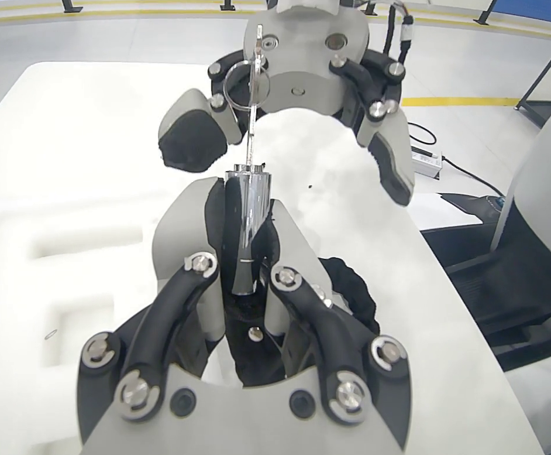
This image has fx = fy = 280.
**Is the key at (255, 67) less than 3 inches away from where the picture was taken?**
nope

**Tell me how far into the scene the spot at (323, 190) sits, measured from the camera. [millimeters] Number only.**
396

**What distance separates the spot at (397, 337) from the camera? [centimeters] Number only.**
29

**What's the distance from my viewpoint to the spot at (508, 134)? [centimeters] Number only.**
179

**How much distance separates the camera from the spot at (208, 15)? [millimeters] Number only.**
2325

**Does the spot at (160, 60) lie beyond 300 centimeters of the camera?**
nope

